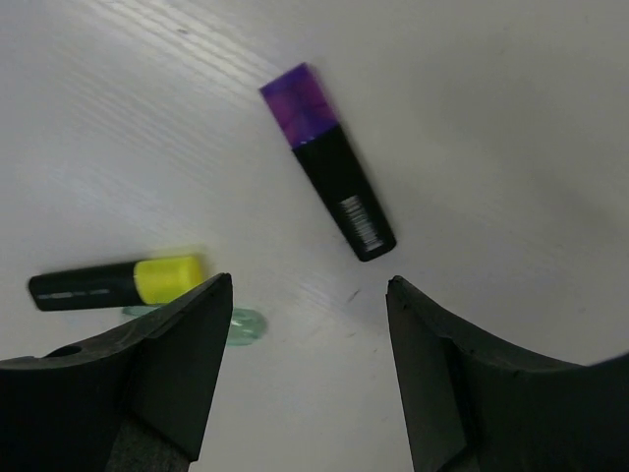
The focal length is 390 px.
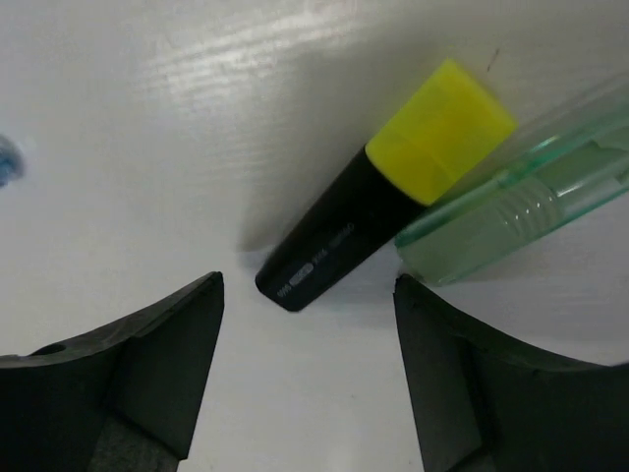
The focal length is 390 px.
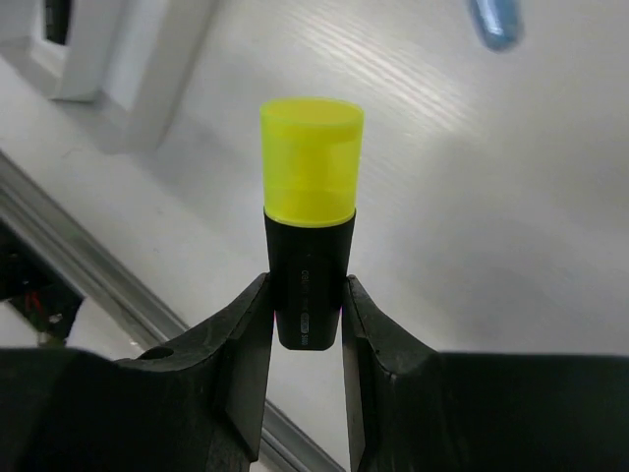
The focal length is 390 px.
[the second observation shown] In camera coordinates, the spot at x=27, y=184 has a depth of 16.0 centimeters.
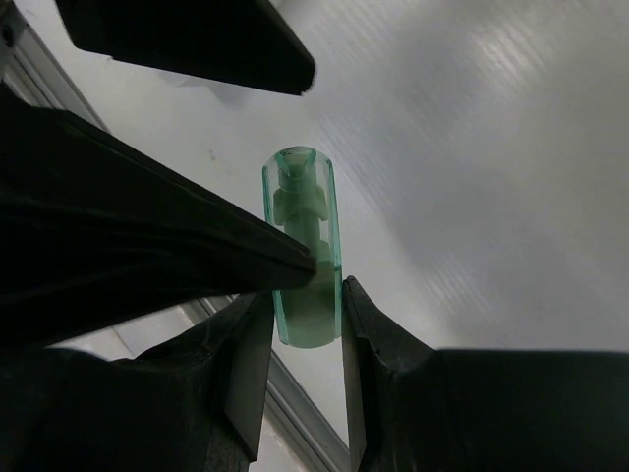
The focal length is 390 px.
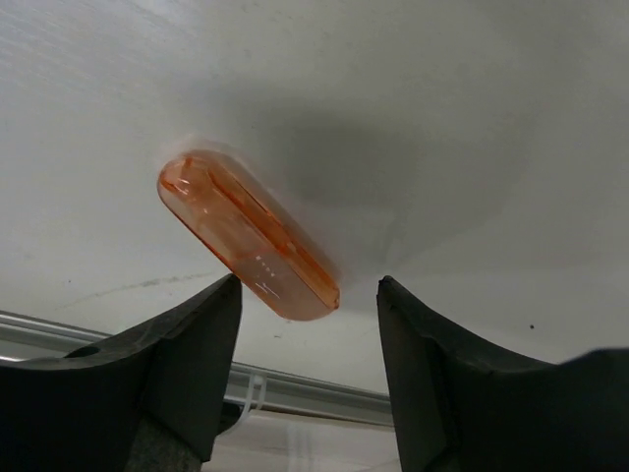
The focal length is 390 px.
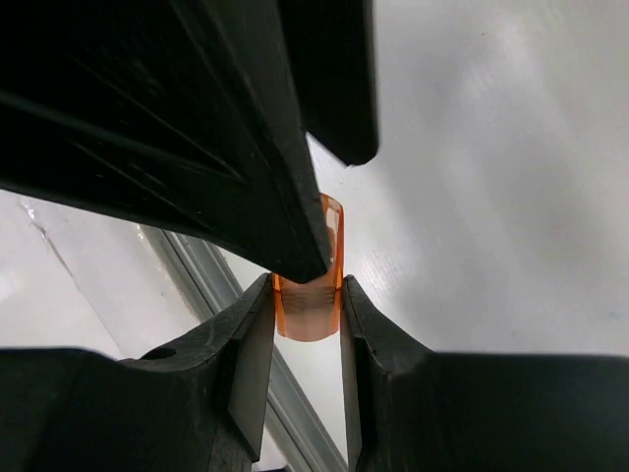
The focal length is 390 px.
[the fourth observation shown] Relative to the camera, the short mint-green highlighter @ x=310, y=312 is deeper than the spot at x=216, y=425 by 6.1 centimeters.
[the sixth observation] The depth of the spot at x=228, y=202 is 7.9 centimeters.
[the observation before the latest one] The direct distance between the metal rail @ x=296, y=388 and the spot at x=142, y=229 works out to 18.6 centimeters.
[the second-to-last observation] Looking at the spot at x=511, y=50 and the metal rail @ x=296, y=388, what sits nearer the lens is the spot at x=511, y=50.
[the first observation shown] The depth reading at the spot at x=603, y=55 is 17.8 centimeters.
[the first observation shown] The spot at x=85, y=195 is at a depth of 21.5 centimeters.
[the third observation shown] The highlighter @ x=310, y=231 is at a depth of 11.3 centimeters.
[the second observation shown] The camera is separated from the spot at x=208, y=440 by 24.4 centimeters.
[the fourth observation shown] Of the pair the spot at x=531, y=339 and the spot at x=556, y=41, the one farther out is the spot at x=531, y=339.
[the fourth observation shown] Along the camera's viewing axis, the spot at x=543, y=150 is 20.4 centimeters out.
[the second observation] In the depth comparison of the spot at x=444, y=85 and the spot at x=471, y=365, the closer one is the spot at x=471, y=365.
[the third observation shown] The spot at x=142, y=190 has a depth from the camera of 36.5 centimeters.
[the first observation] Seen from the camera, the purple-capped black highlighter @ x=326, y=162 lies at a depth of 19.0 centimeters.
